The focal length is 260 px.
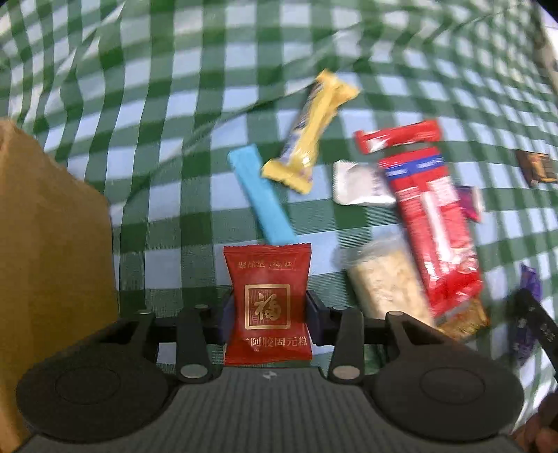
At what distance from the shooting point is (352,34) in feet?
0.712

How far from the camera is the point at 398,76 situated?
0.246 meters

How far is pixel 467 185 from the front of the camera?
213 millimetres

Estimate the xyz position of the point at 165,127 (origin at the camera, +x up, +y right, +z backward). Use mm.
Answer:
(105, -105, -226)

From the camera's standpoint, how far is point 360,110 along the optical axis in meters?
0.231

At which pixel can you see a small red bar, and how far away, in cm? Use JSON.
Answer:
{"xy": [398, 137], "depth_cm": 22.3}

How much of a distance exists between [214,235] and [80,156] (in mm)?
191

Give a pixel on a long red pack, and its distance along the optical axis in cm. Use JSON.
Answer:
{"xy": [432, 227], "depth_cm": 18.6}

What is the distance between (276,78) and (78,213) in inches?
8.64

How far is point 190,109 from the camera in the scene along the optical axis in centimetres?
22.9

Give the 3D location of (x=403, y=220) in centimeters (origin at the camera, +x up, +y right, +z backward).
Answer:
(1.1, 11.1, -19.8)

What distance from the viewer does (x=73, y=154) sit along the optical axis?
0.730ft

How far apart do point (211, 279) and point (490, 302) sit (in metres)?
0.260

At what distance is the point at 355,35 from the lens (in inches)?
8.53

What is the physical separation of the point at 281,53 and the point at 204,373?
0.941 feet

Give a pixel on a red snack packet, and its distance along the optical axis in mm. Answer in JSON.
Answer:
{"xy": [268, 279], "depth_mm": 140}

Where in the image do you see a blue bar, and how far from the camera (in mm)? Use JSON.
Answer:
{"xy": [260, 199], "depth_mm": 205}

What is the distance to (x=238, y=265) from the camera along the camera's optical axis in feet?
0.474

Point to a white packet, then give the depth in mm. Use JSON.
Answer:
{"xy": [359, 183], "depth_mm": 210}

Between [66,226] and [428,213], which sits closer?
[66,226]

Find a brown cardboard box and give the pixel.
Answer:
(45,244)

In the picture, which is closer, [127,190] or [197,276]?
[197,276]

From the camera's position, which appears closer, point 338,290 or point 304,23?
point 338,290
